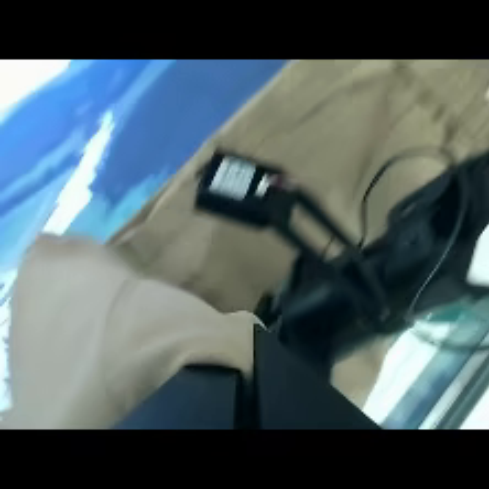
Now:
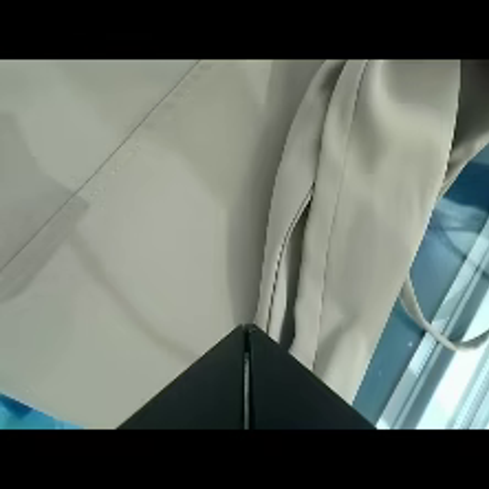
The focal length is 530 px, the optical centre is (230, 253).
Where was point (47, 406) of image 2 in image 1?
[229, 300]
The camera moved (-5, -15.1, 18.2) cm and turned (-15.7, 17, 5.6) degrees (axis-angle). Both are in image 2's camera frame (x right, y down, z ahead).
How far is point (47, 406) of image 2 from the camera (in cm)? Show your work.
Match in image 1: (229, 300)
Lens distortion: small
With the camera's turn undone = (229, 300) rotated by (15.7, -17, -5.6) degrees = (62, 159)
Parallax in y = 159 - 406 = -247 px
Pixels from centre = 159 - 253 = -94 px
Depth = (focal length * move down - pixels from centre * move ahead) / parallax = (530 * (-15.1) - (-94) * 18.2) / (-247) = (-8003 - (-1710.8)) / (-247) = -6292.2 / (-247) = 25.5 cm
